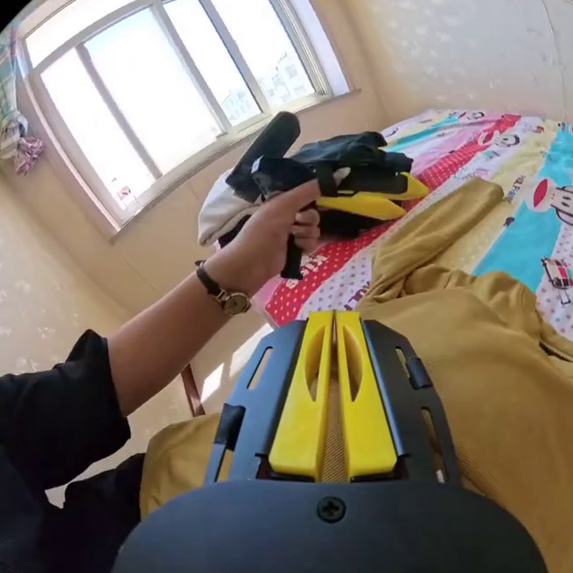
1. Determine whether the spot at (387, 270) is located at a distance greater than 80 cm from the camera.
no
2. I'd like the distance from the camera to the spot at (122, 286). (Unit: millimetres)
~1310 mm
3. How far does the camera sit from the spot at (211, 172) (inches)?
~52.6 in
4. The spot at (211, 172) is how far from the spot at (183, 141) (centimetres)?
~31.7 cm
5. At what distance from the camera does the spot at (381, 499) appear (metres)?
~0.037 m
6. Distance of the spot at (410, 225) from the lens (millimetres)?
~436 mm
